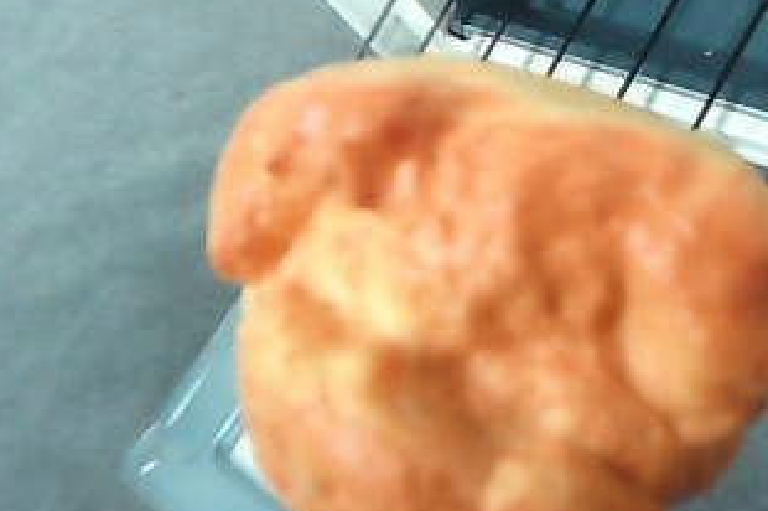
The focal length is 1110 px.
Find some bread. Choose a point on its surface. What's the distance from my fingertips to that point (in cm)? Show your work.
Where the fingertips would meet: pixel (479, 495), depth ≈ 12.3 cm
Bread: pixel (526, 311), depth ≈ 8.1 cm
Ahead = object depth − fingertip depth = 8.1 − 12.3 = -4.2 cm
Right of the fingertips ≈ 0.3 cm
Down from the fingertips ≈ -2.4 cm
Total distance = √(ahead² + right² + down²) = √((-4.2)² + 0.3² + (-2.4)²) = 4.8 cm
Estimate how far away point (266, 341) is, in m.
0.09
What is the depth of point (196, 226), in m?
0.45
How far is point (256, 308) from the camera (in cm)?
8.8
